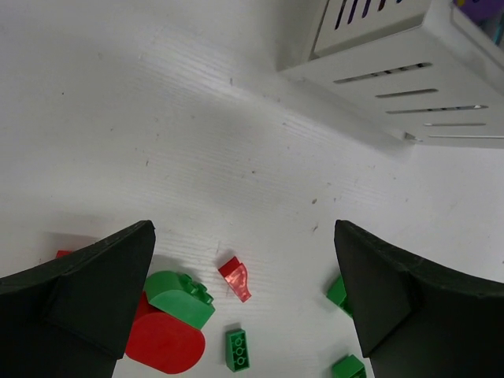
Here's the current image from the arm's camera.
To be horizontally centred in the photo, the green brick at pixel <350, 364> would need to move left.
Carrying the green brick at pixel <350, 364> to the small green lego at pixel <237, 352> means a horizontal move to the left in the frame.
